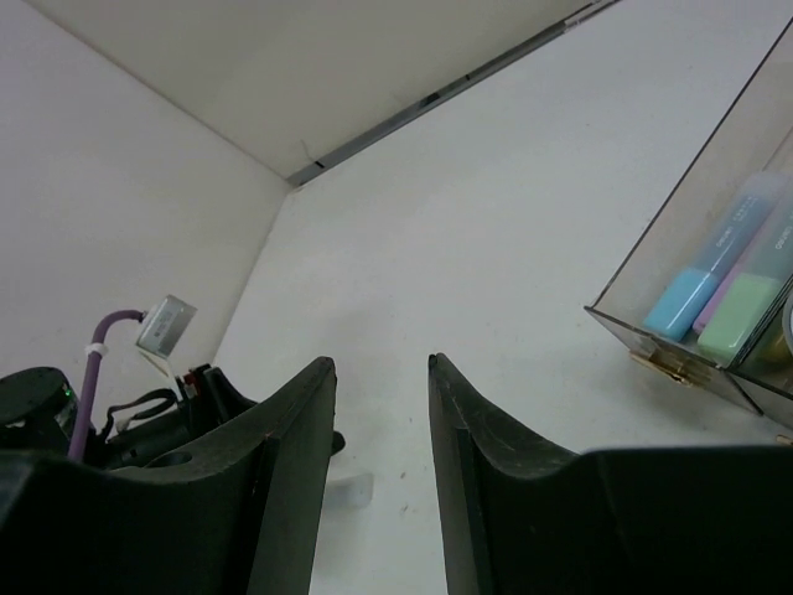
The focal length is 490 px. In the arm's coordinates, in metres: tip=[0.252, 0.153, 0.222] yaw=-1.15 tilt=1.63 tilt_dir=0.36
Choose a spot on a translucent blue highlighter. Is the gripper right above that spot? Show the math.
Translucent blue highlighter: pixel (673, 315)
Spot straight below the gripper: (661, 530)
Error right in the picture ≈ 0.055 m
Error up in the picture ≈ 0.099 m
Picture right, in the arm's axes = (cos(yaw), sin(yaw)) = (cos(-1.15), sin(-1.15)) = (0.408, -0.913)
Picture up, in the arm's axes = (-sin(yaw), cos(yaw)) = (0.913, 0.408)
Move = error right · picture right + error up · picture up = 0.055 · (0.408, -0.913) + 0.099 · (0.913, 0.408) = (0.113, -0.010) m
Goal = tip + move = (0.252, 0.153) + (0.113, -0.010) = (0.365, 0.143) m
Length of the move = √(0.113² + (-0.010)²) = 0.113 m
Lined up (within 0.02 m)? 0.113 ≥ 0.02, so no
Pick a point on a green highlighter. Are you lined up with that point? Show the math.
Green highlighter: pixel (766, 272)
Spot straight below the gripper: (661, 530)
Error right in the picture ≈ 0.104 m
Error up in the picture ≈ 0.087 m
Picture right, in the arm's axes = (cos(yaw), sin(yaw)) = (cos(-1.15), sin(-1.15)) = (0.408, -0.913)
Picture up, in the arm's axes = (-sin(yaw), cos(yaw)) = (0.913, 0.408)
Move = error right · picture right + error up · picture up = 0.104 · (0.408, -0.913) + 0.087 · (0.913, 0.408) = (0.122, -0.059) m
Goal = tip + move = (0.252, 0.153) + (0.122, -0.059) = (0.374, 0.094) m
Length of the move = √(0.122² + (-0.059)²) = 0.136 m
Lined up (within 0.02 m)? 0.136 ≥ 0.02, so no
